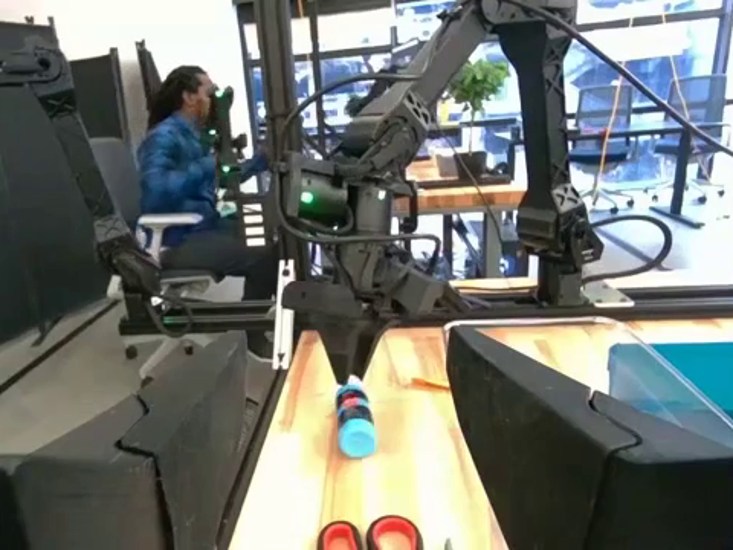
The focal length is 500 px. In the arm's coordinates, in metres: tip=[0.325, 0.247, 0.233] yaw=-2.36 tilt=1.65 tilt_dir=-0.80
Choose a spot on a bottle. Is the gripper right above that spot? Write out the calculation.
Bottle: pixel (356, 420)
Spot straight below the gripper: below the picture
Error right in the picture ≈ 0.001 m
Error up in the picture ≈ 0.295 m
Picture right, in the arm's axes = (cos(yaw), sin(yaw)) = (cos(-2.36), sin(-2.36)) = (-0.710, -0.704)
Picture up, in the arm's axes = (-sin(yaw), cos(yaw)) = (0.704, -0.710)
Move = error right * picture right + error up * picture up = 0.001 * (-0.710, -0.704) + 0.295 * (0.704, -0.710) = (0.207, -0.210) m
Goal = tip + move = (0.325, 0.247) + (0.207, -0.210) = (0.532, 0.037) m
Length of the move = sqrt(0.207^2 + (-0.210)^2) = 0.295 m
Lined up (within 0.02 m)? 0.295 >= 0.02, so no
